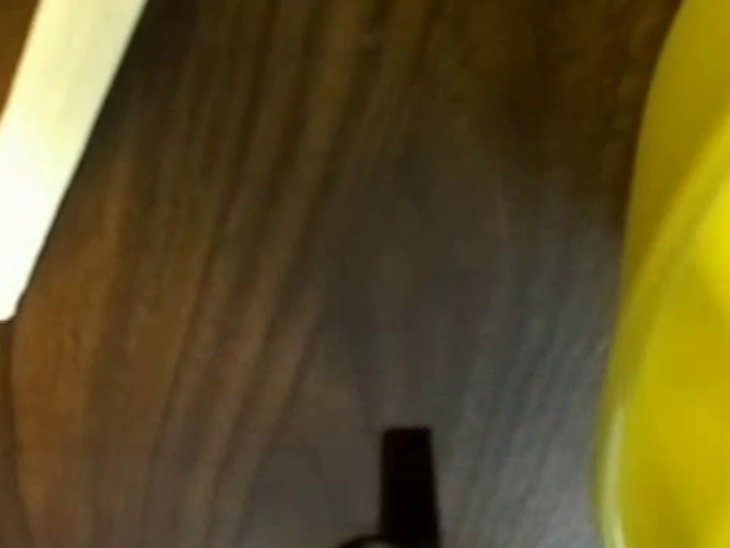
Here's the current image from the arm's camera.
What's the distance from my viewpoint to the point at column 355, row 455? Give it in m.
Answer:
0.216 metres
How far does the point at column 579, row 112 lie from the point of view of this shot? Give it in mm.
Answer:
178 millimetres
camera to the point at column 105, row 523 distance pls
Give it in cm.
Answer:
21.5 centimetres
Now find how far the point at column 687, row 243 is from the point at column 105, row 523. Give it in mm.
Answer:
142 millimetres
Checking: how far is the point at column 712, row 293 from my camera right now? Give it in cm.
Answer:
19.9 centimetres
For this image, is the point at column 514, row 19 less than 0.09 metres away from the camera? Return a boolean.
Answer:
false
